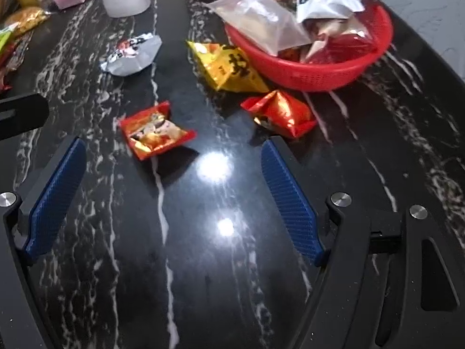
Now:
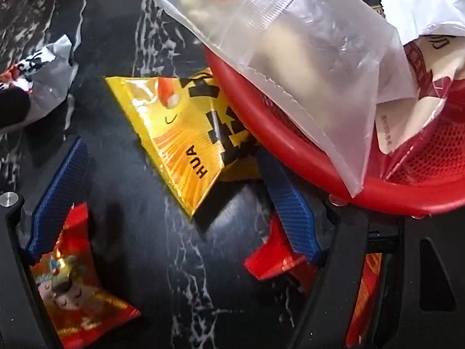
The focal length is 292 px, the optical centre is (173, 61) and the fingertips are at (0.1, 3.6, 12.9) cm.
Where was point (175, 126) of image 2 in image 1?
[215, 60]
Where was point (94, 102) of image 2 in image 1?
[166, 64]
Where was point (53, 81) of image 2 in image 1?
[149, 50]
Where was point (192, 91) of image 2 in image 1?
[224, 48]
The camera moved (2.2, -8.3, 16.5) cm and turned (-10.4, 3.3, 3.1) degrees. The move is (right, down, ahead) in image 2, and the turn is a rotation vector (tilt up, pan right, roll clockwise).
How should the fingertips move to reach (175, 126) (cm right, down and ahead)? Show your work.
Match in image 1: (215, 60)
Lens distortion: small
With the camera's turn undone = (215, 60) rotated by (10.4, -3.3, -3.1) degrees = (197, 5)
Shift in y = 5 - 126 = -121 px
Pixels from centre = 5 - 61 = -56 px
Depth = (focal length · move down - pixels from centre · move ahead) / shift = (292 · (-8.3) - (-56) · 16.5) / (-121) = (-2423.6 - (-924)) / (-121) = -1499.6 / (-121) = 12.4 cm
Right of the camera = (x - centre x) · depth / focal length = (175 - 173) · 12.4 / 292 = 0.1 cm
Down from the camera = (y - centre y) · depth / focal length = (126 - 61) · 12.4 / 292 = 2.8 cm
Offset = (right, down, depth) - fingertips = (0.1, 2.8, 12.4) - (0.1, 3.6, 12.9) = (0.0, -0.8, -0.5) cm
Would the fingertips close on that exact spot? yes
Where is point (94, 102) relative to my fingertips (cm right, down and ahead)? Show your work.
Match in image 1: (166, 64)
Lens distortion: small
With the camera's turn undone = (166, 64) rotated by (10.4, -3.3, -3.1) degrees = (148, 11)
Shift in y = 11 - 102 = -91 px
Pixels from centre = 11 - 61 = -50 px
Depth = (focal length · move down - pixels from centre · move ahead) / shift = (292 · (-8.3) - (-50) · 16.5) / (-91) = (-2423.6 - (-825)) / (-91) = -1598.6 / (-91) = 17.6 cm
Right of the camera = (x - centre x) · depth / focal length = (94 - 173) · 17.6 / 292 = -4.8 cm
Down from the camera = (y - centre y) · depth / focal length = (102 - 61) · 17.6 / 292 = 2.5 cm
Offset = (right, down, depth) - fingertips = (-4.8, 2.5, 17.6) - (0.1, 3.6, 12.9) = (-4.9, -1.1, 4.7) cm
Would the fingertips close on that exact spot? no
